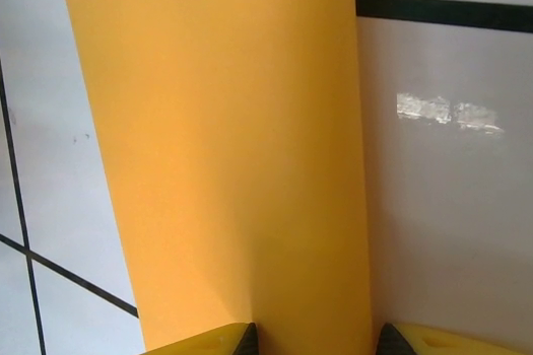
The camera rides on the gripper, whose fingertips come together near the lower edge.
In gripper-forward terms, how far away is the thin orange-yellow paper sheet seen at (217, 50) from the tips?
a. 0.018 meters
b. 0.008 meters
a
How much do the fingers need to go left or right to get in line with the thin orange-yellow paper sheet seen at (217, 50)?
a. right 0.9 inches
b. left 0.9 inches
b
